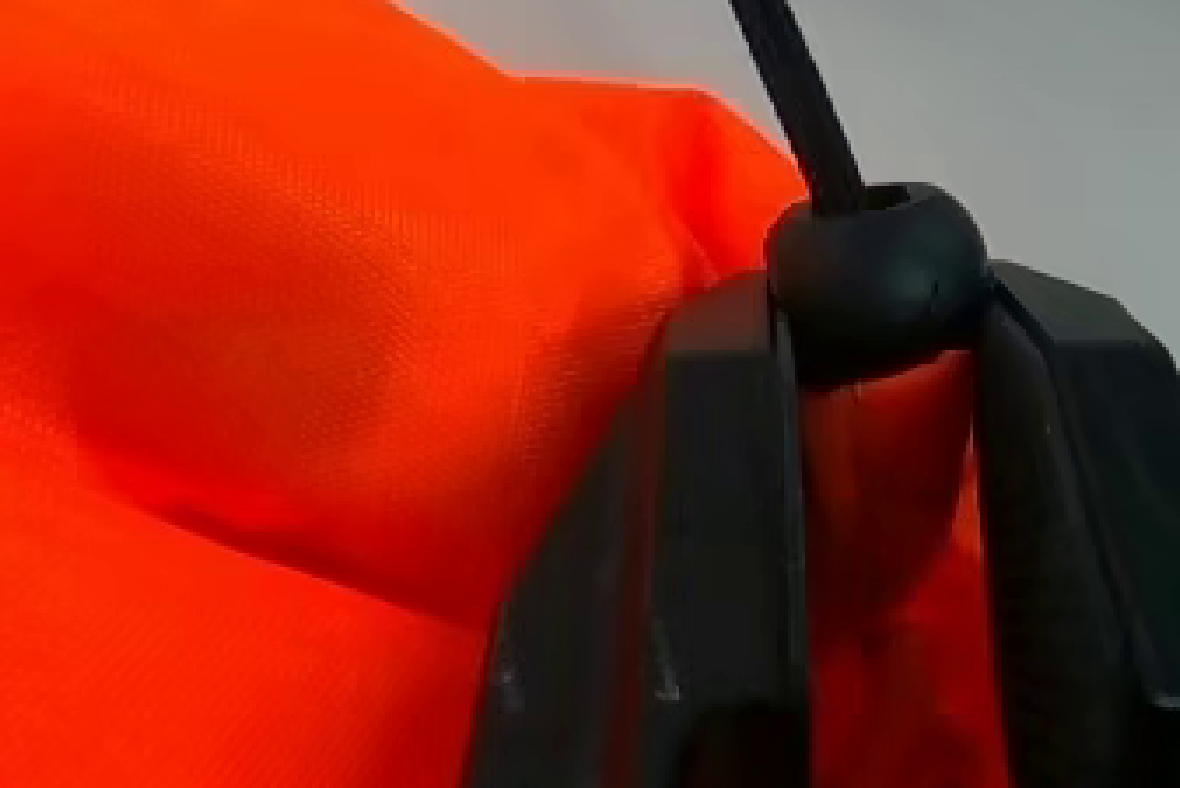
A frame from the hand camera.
Any idea how wide the round black toggle at (884, 281) is? 0.014 metres
